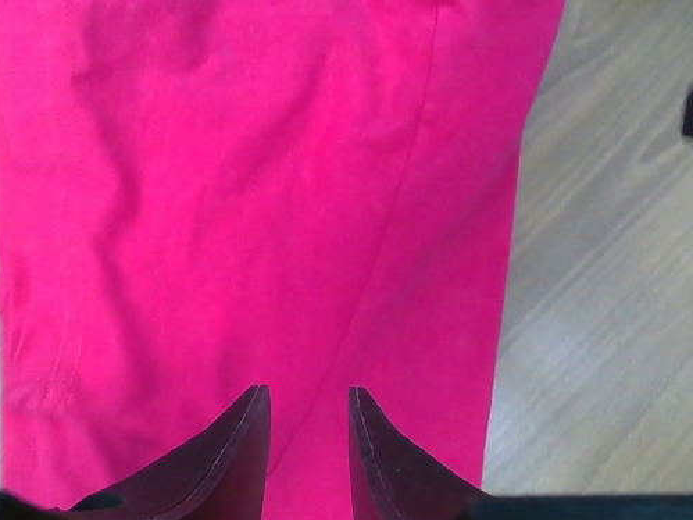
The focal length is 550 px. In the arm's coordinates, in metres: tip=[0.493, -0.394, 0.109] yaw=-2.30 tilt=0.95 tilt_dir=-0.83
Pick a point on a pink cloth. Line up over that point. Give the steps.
Pink cloth: pixel (253, 187)
Going straight down, the gripper lands at: (291, 387)
Offset right in the image ≈ -0.015 m
Offset up in the image ≈ 0.080 m
Image right, in the arm's axes = (cos(yaw), sin(yaw)) = (cos(-2.30), sin(-2.30)) = (-0.666, -0.746)
Image up, in the arm's axes = (-sin(yaw), cos(yaw)) = (0.746, -0.666)
Move = offset right × image right + offset up × image up = -0.015 × (-0.666, -0.746) + 0.080 × (0.746, -0.666) = (0.070, -0.042) m
Target = tip + move = (0.493, -0.394) + (0.070, -0.042) = (0.563, -0.436) m
Distance to move = √(0.070² + (-0.042)²) = 0.082 m
Lined up before moving (within 0.02 m)? 0.082 ≥ 0.02, so no
